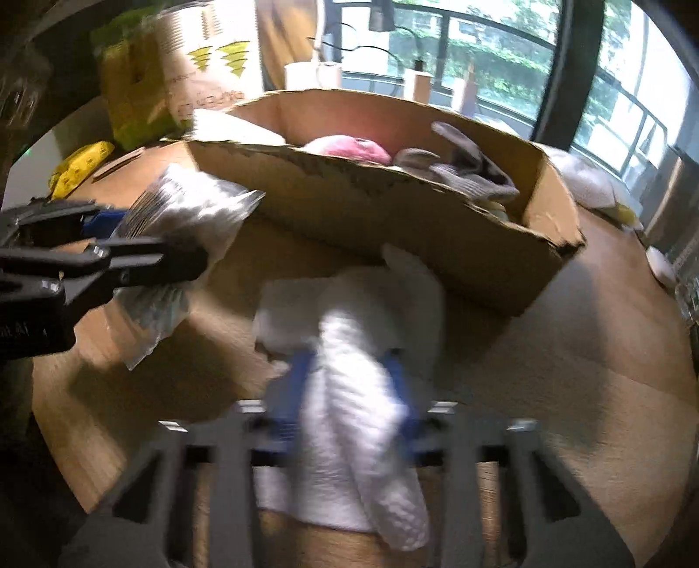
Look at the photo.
Of the bag at column 188, row 210 and the surface at column 196, row 376, the one sitting further away is the surface at column 196, row 376.
Comparing the white textured cloth at column 363, row 393 and the surface at column 490, row 88, the more distant object is the surface at column 490, row 88.
The nearer to the camera, of the surface at column 171, row 206 and the surface at column 318, row 329, is the surface at column 171, row 206.
The distance of the surface at column 160, row 185 from the bag at column 188, row 210 is about 3.2 cm.
The distance between the lens and the surface at column 160, row 185 is 9.7 cm.
The z-distance from the camera to the surface at column 240, row 427 is 6.6 cm.
Along the camera's viewing axis, the surface at column 262, row 287 is 15.4 cm out.
The actual distance between the white textured cloth at column 363, row 393 and the surface at column 171, row 206 is close to 10.4 cm.
